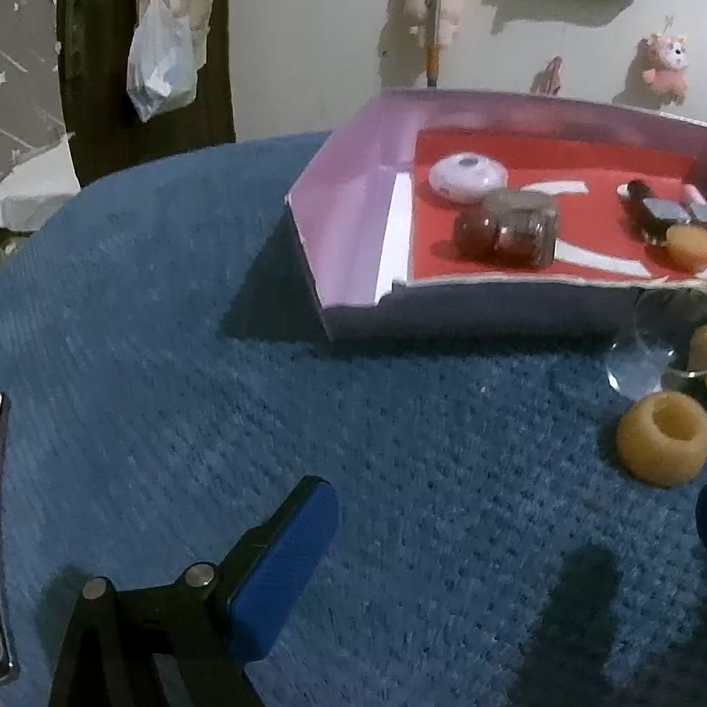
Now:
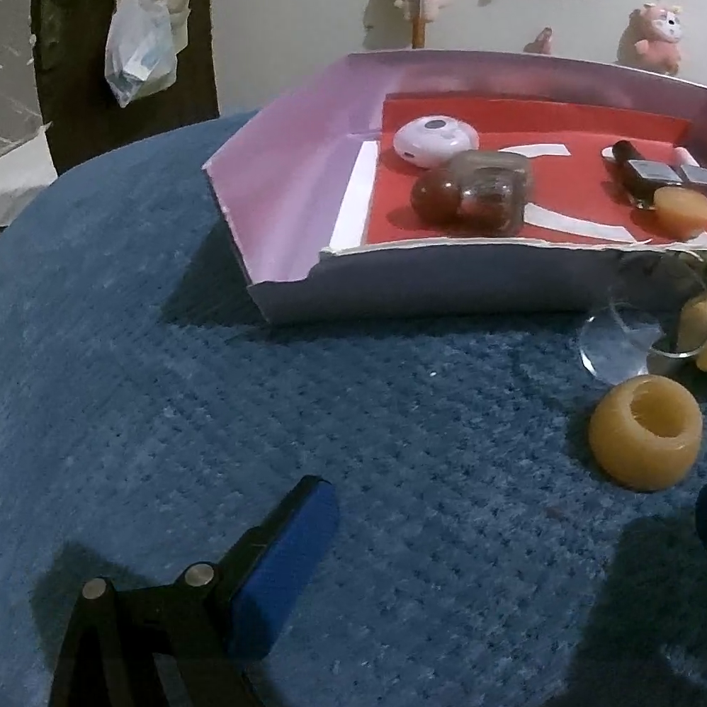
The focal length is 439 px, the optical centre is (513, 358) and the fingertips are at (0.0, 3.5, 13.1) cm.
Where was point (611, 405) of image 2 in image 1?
[635, 415]
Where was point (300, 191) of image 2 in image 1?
[344, 221]
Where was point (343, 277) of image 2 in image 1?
[406, 304]
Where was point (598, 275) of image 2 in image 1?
[623, 308]
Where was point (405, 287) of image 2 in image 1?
[461, 315]
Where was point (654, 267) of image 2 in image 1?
[669, 301]
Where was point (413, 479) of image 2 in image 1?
[471, 477]
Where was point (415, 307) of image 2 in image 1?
[462, 331]
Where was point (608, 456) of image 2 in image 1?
[632, 458]
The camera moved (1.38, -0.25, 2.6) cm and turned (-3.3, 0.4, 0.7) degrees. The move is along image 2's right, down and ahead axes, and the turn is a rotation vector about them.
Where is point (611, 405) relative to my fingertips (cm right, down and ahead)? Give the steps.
In image 1: (635, 415)
Lens distortion: too large to triangulate
Depth by eye ~ 12.7 cm
Right of the camera = (x - centre x) * depth / focal length = (611 - 513) * 12.7 / 439 = 2.8 cm
Down from the camera = (y - centre y) * depth / focal length = (405 - 358) * 12.7 / 439 = 1.4 cm
From the fingertips = (right, down, depth) - fingertips = (2.8, 1.4, 12.7) - (0.0, 3.5, 13.1) = (2.8, -2.1, -0.4) cm
Would the fingertips close on that exact spot? no
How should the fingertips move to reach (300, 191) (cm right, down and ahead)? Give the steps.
In image 1: (344, 221)
Lens distortion: too large to triangulate
Depth by eye ~ 19.7 cm
Right of the camera ~ -11.1 cm
Down from the camera ~ -8.7 cm
From the fingertips = (right, down, depth) - fingertips = (-11.1, -8.7, 19.7) - (0.0, 3.5, 13.1) = (-11.1, -12.2, 6.6) cm
Would the fingertips close on that exact spot? no
